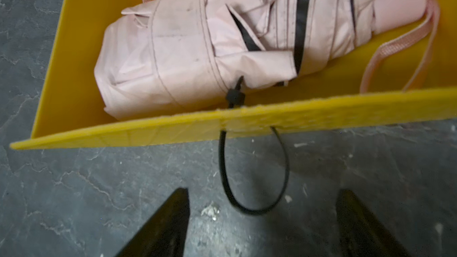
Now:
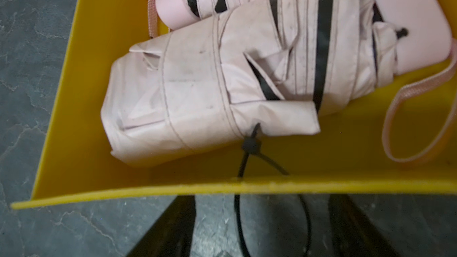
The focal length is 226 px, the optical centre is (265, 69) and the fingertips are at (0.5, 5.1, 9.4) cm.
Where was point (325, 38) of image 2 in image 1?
out of view
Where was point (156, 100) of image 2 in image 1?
[145, 55]
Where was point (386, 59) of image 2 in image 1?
[364, 14]
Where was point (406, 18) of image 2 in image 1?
out of view
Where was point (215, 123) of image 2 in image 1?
[200, 75]
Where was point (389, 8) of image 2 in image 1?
out of view
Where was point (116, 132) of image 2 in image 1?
[108, 87]
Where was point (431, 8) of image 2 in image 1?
out of view
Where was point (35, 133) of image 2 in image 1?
[35, 102]
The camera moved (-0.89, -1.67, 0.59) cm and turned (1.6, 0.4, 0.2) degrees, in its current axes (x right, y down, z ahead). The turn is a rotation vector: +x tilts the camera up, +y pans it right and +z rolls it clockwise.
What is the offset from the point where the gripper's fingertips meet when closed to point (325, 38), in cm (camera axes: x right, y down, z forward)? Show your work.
Match in image 1: out of view, so can't triangulate
Depth ≈ 9.6 cm
Right of the camera = (x − centre x) × depth ÷ focal length = (325 − 265) × 9.6 ÷ 226 = 2.5 cm
Down from the camera = (y − centre y) × depth ÷ focal length = (38 − 69) × 9.6 ÷ 226 = -1.3 cm
Offset = (right, down, depth) − fingertips = (2.5, -1.3, 9.6) − (0.5, 5.1, 9.4) = (2.0, -6.4, 0.2) cm
Would closing now pinch that exact spot? no
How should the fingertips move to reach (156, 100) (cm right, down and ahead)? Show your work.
Match in image 1: (145, 55)
Lens distortion: small
With the camera's turn undone = (145, 55) rotated by (-1.6, -0.4, -0.2) degrees = (143, 62)
Parallax in y = 62 − 100 = -38 px
Pixels from centre = 62 − 69 = -7 px
Depth = (focal length × move down − pixels from centre × move ahead) ÷ parallax = (226 × (-1.67) − (-7) × 0.59) ÷ (-38) = (-377.42 − (-4.13)) ÷ (-38) = -373.29 ÷ (-38) = 9.8 cm
Right of the camera = (x − centre x) × depth ÷ focal length = (156 − 265) × 9.8 ÷ 226 = -4.7 cm
Down from the camera = (y − centre y) × depth ÷ focal length = (100 − 69) × 9.8 ÷ 226 = 1.3 cm
Offset = (right, down, depth) − fingertips = (-4.7, 1.3, 9.8) − (0.5, 5.1, 9.4) = (-5.2, -3.8, 0.4) cm
Would closing now pinch that exact spot? no
